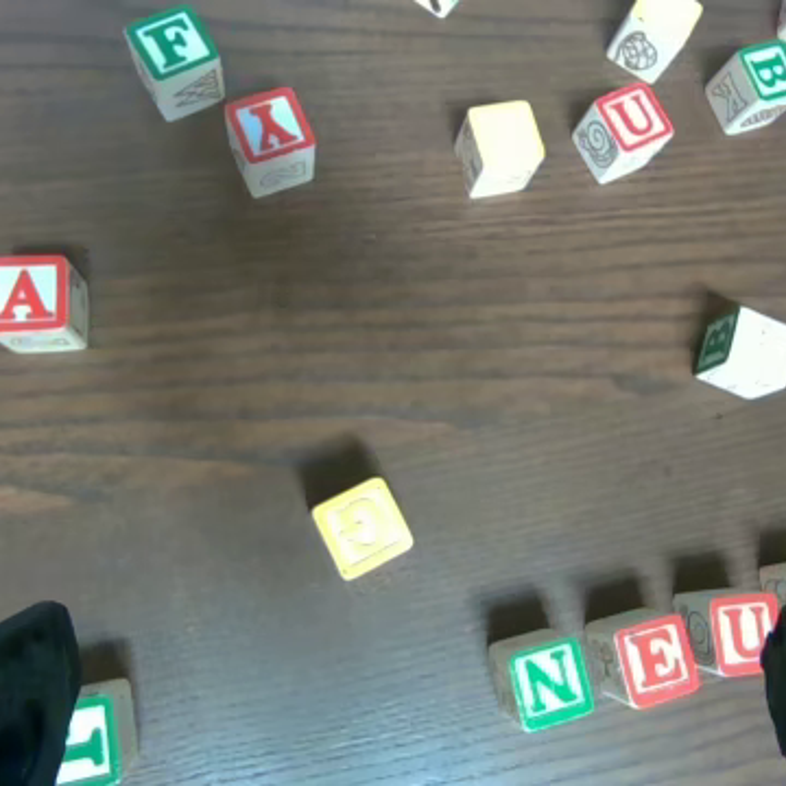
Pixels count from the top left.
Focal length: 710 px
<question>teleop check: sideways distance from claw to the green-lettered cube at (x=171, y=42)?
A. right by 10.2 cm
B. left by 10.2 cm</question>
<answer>B</answer>
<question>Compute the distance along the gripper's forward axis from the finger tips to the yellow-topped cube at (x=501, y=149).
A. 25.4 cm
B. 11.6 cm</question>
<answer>A</answer>
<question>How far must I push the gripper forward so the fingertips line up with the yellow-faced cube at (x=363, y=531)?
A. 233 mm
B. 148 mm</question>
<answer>B</answer>
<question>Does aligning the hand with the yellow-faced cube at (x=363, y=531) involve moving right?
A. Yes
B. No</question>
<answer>B</answer>
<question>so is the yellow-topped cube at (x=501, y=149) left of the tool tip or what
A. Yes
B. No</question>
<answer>B</answer>
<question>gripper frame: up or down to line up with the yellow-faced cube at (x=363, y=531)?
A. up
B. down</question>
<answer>B</answer>
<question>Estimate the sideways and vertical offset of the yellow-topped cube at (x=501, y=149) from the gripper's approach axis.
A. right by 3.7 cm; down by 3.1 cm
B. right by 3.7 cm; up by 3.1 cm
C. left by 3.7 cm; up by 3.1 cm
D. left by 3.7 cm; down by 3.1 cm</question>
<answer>B</answer>
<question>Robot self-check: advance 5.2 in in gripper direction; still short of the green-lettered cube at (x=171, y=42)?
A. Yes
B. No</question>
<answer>A</answer>
